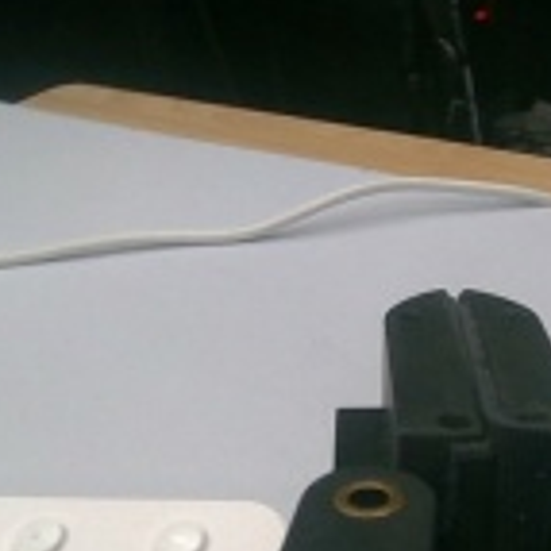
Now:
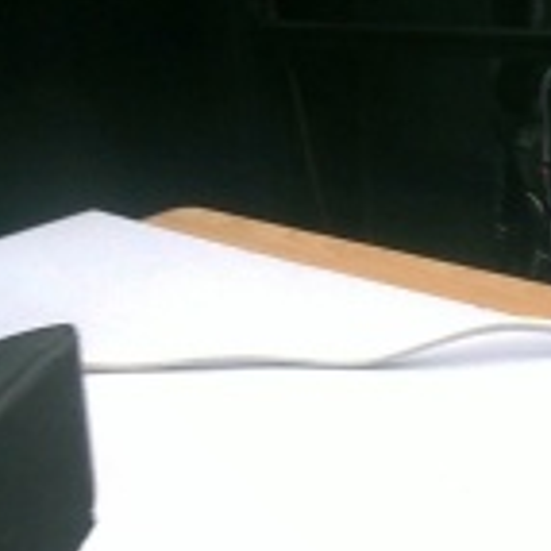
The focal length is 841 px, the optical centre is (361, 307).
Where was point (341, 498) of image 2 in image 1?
[220, 376]
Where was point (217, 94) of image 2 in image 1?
out of view
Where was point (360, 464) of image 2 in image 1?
[240, 340]
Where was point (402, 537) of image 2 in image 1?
[279, 408]
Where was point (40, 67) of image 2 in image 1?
out of view
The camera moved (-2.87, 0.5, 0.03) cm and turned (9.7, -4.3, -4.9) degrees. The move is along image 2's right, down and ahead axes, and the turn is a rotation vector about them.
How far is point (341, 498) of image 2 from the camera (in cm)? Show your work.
Same point in image 1: (220, 376)
Lens distortion: small
Without the rotation = (220, 376) rotated by (-9.7, 4.3, 4.9) degrees = (270, 511)
Disparity in x = 270 − 341 = -71 px
Pixels from centre = 270 − 361 = -91 px
Depth = (focal length × move right − pixels from centre × move ahead) ÷ disparity = (841 × (-2.87) − (-91) × 0.03) ÷ (-71) = (-2413.67 − (-2.73)) ÷ (-71) = -2410.94 ÷ (-71) = 34.0 cm
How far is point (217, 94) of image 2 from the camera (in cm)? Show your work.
Same point in image 1: out of view, so can't triangulate
Depth by eye ≈ 130.7 cm
